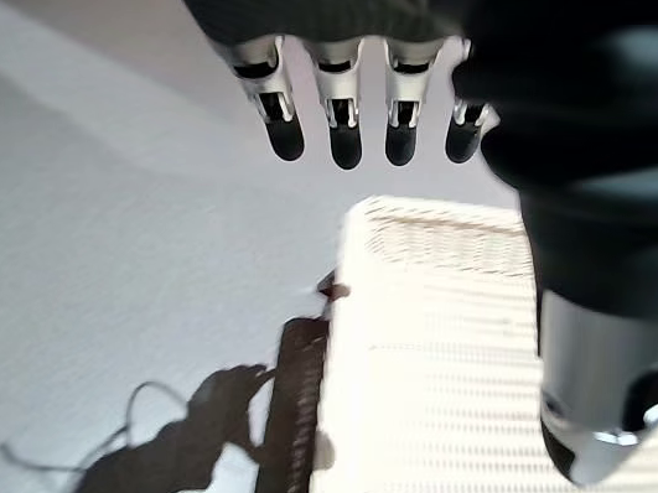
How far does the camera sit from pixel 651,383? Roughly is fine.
64mm

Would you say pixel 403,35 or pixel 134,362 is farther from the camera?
pixel 134,362

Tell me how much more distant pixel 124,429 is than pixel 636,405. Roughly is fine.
383mm

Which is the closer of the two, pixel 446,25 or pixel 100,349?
pixel 446,25

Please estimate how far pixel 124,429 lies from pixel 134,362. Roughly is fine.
77mm

